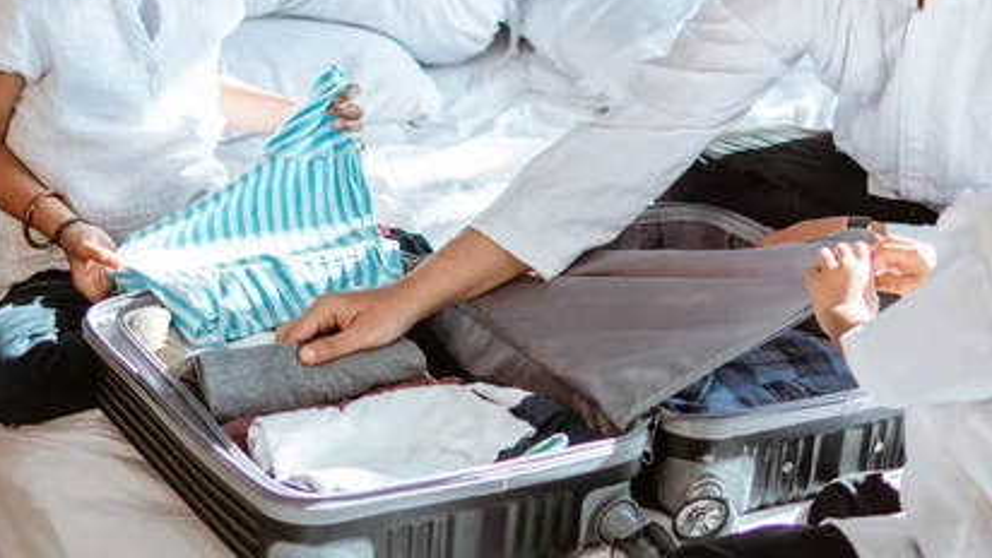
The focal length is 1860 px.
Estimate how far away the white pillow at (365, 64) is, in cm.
266.2
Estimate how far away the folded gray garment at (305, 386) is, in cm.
170.6
